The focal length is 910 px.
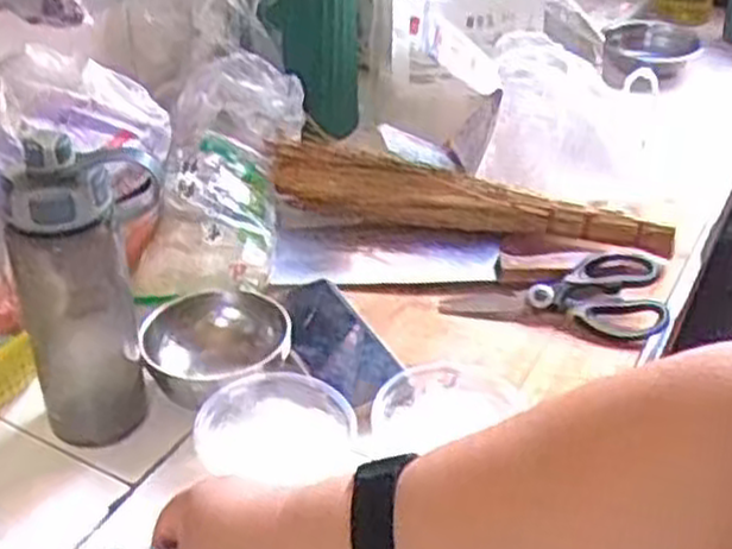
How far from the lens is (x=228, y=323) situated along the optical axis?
78.9 cm

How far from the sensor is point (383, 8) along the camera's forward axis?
1.097 meters

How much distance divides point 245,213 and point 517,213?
0.280m

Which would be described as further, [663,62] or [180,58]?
[663,62]

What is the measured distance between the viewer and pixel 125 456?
733mm

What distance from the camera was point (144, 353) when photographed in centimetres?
73.8

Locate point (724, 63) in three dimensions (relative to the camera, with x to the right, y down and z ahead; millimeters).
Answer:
(572, -337, 1477)

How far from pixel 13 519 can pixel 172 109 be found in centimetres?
46.6

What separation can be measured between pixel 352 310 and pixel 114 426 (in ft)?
0.774

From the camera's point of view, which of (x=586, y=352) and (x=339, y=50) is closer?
(x=586, y=352)

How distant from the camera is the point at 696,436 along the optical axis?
310mm

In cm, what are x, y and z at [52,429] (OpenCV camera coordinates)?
(-25.3, 12.6, 73.3)

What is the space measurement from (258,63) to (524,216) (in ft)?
1.085

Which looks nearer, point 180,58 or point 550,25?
point 180,58

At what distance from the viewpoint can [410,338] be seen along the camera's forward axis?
2.762ft

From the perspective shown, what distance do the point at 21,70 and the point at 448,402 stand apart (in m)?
0.452

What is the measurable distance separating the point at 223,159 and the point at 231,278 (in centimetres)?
15.4

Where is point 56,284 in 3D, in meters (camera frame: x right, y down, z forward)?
(-0.225, 0.007, 0.659)

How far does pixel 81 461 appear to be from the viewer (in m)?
0.721

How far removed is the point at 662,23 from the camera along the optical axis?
59.52 inches

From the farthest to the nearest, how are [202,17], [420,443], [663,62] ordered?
[663,62], [202,17], [420,443]

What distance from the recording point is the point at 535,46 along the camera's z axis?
1.016 m

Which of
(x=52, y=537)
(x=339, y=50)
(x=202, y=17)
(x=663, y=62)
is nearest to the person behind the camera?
(x=52, y=537)
